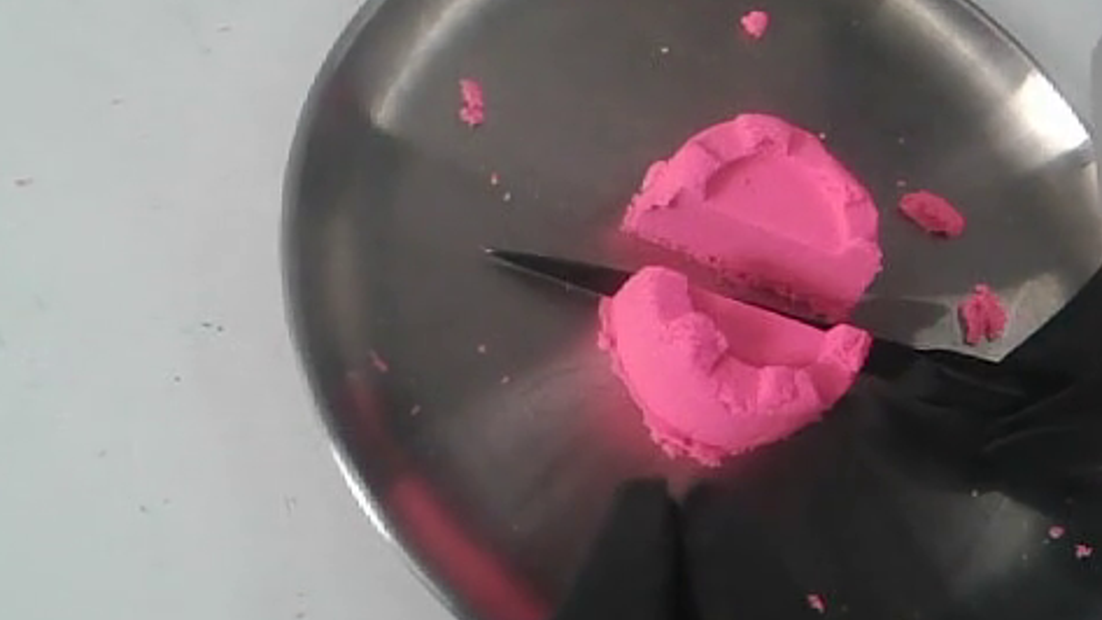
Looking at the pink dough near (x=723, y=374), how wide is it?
Approx. 43 millimeters

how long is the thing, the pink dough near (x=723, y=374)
Approx. 61 millimeters

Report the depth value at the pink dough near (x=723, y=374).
Approx. 289 millimeters

